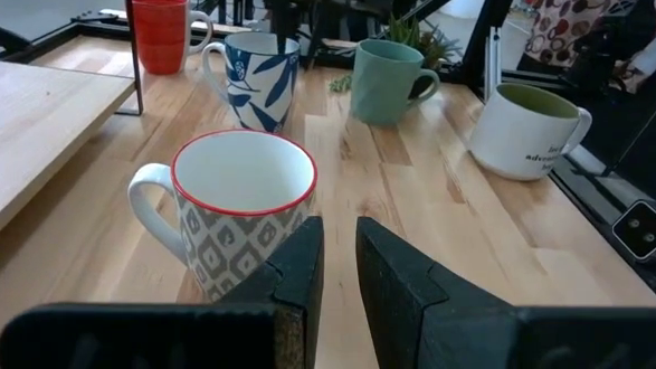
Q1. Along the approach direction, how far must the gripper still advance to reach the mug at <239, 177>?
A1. around 13.3 centimeters

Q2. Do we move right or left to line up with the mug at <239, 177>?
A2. left

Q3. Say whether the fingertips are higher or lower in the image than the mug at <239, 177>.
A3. lower

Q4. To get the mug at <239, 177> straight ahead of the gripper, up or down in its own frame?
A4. down

